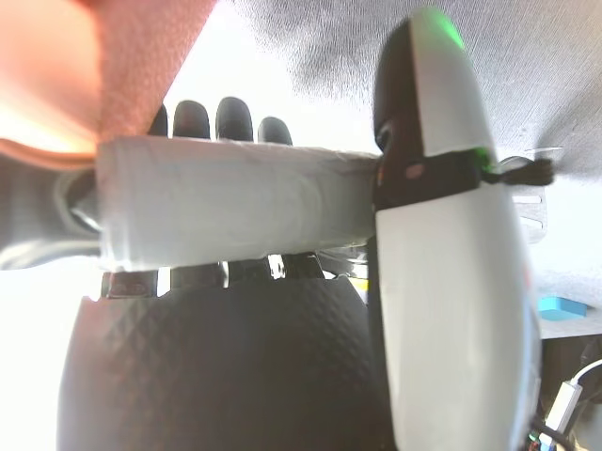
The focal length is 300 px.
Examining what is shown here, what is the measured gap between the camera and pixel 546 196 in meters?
0.182

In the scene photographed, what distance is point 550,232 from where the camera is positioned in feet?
0.710

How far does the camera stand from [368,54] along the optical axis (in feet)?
0.426
